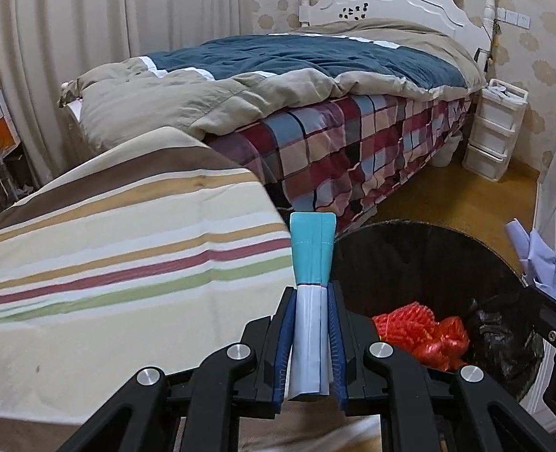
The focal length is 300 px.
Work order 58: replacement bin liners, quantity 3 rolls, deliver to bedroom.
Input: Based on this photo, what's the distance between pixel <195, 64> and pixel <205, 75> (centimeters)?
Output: Around 25.5 centimeters.
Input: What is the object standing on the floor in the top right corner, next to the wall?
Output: It is a white plastic drawer unit.
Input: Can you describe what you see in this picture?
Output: I see a bedroom with a flat surface under a striped cloth, a black bin with red items inside, and a bed with plaid and blue covers against a white brick wall.
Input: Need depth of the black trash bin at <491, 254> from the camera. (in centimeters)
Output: Around 29.9 centimeters.
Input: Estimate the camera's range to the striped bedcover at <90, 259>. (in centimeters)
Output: Around 22.9 centimeters.
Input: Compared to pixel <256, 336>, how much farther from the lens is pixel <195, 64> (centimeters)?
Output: Around 67.5 centimeters.
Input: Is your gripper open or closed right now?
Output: It is closed around a slim teal and white object.
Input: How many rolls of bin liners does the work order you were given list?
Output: 3 rolls
